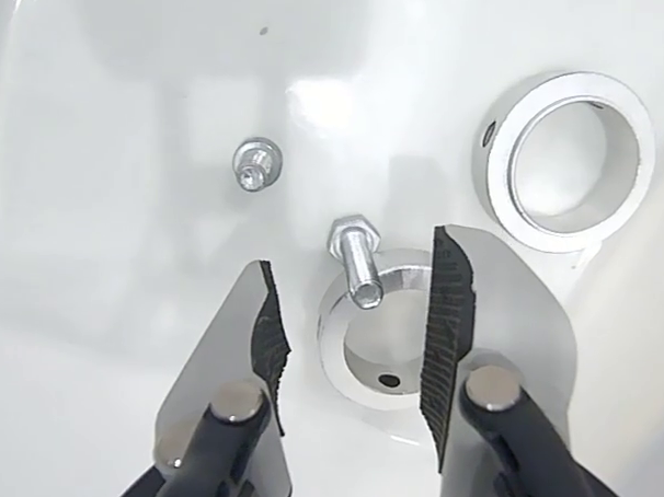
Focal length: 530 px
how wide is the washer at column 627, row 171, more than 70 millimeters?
nope
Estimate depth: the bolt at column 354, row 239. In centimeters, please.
14.8
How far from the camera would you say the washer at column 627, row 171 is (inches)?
5.9
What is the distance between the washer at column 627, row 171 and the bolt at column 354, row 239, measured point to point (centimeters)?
8.0
